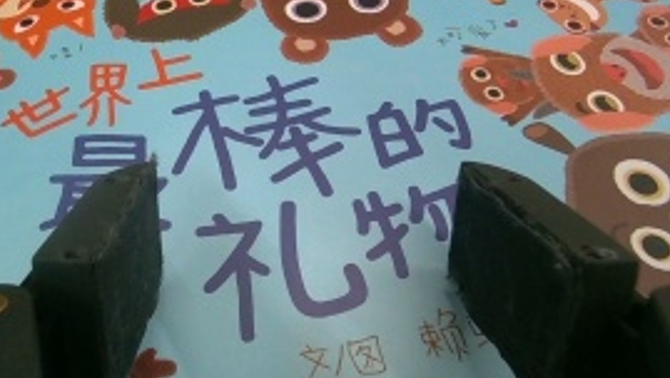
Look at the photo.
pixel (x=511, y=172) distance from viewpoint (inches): 3.6
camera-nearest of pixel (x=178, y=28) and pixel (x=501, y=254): pixel (x=501, y=254)
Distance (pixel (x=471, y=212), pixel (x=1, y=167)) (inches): 4.1
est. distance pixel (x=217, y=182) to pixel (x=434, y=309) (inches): 2.1
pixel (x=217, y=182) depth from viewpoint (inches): 4.7
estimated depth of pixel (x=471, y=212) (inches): 3.6
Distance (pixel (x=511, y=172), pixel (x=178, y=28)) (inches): 4.0
